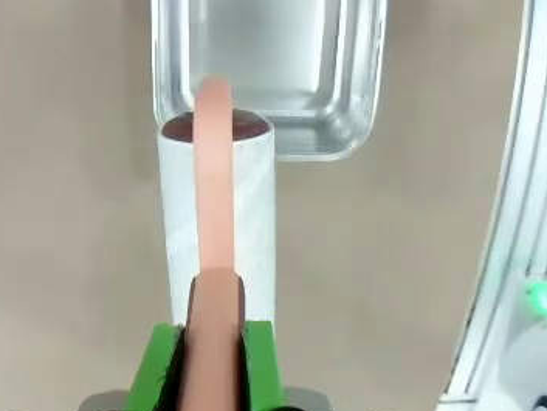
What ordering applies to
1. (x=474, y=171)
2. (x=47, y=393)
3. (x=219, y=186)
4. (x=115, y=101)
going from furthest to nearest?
1. (x=47, y=393)
2. (x=474, y=171)
3. (x=115, y=101)
4. (x=219, y=186)

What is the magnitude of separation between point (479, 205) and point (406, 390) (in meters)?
0.18

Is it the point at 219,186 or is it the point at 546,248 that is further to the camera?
the point at 546,248

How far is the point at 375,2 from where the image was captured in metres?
0.30

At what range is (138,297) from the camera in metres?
0.42

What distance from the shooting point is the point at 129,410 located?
0.11 m

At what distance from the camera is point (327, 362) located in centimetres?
46.6

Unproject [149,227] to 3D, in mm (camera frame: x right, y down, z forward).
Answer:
(-90, 16, 402)

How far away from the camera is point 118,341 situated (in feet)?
1.45

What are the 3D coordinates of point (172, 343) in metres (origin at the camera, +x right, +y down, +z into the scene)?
(-0.025, 0.035, 0.137)

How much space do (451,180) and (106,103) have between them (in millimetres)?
253

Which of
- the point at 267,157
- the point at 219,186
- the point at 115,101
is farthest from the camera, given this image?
the point at 115,101

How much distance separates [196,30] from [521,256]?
45.9cm

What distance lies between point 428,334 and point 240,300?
34.2cm

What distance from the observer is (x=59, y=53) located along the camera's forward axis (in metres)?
0.35

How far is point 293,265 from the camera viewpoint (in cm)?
42.4

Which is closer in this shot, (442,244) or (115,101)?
(115,101)

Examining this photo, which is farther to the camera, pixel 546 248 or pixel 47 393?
pixel 546 248

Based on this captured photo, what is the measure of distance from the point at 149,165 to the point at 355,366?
246 mm

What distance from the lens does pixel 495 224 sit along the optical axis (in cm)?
58.7

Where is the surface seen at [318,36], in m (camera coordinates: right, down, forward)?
(0.031, -0.109, 0.355)

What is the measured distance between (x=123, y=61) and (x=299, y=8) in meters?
0.12

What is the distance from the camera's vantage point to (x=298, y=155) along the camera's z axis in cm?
32.6
